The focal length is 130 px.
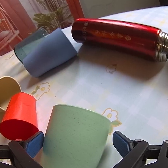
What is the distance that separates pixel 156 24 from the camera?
11.77 inches

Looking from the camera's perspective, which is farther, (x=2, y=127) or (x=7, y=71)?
(x=7, y=71)

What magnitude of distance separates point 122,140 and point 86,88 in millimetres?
140

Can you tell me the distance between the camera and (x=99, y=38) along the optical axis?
0.838 ft

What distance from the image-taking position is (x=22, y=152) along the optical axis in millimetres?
70

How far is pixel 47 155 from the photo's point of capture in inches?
4.31

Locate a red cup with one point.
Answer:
[19, 119]

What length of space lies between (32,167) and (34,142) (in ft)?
0.171

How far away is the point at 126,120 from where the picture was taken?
17.9cm

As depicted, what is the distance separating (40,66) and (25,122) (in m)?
0.132

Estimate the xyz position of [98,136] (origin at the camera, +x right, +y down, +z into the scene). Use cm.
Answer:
(1.4, 4.8, 11.6)

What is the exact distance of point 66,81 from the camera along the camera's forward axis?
263 mm

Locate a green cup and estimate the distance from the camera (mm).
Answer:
[75, 136], 110 mm

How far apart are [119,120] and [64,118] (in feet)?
0.313

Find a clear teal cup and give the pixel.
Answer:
(28, 46)

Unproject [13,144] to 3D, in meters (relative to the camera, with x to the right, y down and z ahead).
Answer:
(-0.050, 0.041, 0.080)

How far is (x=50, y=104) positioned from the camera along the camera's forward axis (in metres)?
0.241

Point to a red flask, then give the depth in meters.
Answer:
[120, 36], 0.220 meters

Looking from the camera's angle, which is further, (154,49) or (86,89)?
(86,89)

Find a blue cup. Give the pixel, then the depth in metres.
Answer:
(50, 54), 0.259 metres

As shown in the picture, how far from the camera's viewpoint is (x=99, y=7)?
1.210m

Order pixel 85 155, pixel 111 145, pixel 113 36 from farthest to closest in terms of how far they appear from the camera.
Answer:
pixel 113 36, pixel 111 145, pixel 85 155

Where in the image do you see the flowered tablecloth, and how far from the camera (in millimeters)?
(147,101), 185 millimeters
